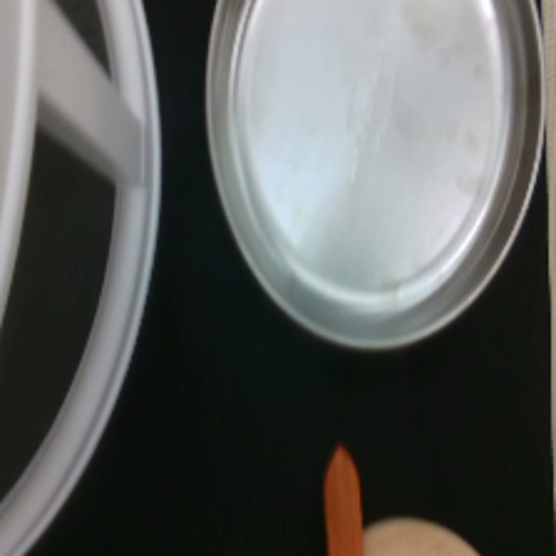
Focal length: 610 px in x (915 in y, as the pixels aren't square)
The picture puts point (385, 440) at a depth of 309 millimetres.
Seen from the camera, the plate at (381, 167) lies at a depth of 312 millimetres.
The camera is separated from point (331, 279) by 309 millimetres.
